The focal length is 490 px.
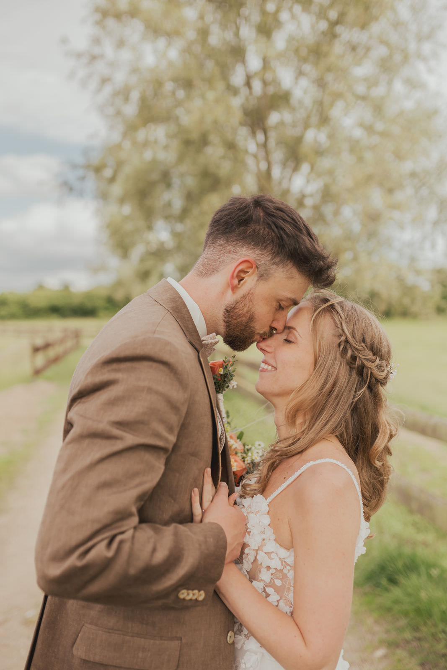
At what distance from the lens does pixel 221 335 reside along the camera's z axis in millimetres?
2279

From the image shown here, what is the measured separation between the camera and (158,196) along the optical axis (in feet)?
43.7

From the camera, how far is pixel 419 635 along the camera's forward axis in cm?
383

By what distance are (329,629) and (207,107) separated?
419 inches

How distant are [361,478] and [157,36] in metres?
12.2

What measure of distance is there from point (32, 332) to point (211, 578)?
33.1m

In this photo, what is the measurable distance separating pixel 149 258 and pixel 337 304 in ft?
43.2

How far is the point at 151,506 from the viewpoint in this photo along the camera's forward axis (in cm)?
168

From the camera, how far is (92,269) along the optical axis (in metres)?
29.9

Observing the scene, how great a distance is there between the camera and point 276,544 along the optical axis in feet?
7.06

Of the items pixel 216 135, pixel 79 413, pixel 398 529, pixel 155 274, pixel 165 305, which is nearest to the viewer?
pixel 79 413

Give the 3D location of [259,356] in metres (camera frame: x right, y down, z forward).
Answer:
(0.96, 0.56, 13.04)

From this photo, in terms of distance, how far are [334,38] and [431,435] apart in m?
10.5

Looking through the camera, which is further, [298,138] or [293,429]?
[298,138]

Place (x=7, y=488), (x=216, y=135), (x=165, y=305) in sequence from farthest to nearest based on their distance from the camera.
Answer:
(x=216, y=135), (x=7, y=488), (x=165, y=305)

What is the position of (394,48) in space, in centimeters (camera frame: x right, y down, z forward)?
(412, -689, 1182)

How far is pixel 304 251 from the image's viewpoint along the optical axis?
2285 mm

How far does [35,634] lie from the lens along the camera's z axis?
77.4 inches

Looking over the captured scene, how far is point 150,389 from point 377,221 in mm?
11158

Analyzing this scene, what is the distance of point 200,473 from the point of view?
1.82 metres

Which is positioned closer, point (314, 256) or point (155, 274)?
point (314, 256)

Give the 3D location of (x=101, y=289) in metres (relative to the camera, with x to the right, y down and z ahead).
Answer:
(-11.30, -4.16, 45.44)

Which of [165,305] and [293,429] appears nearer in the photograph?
[165,305]
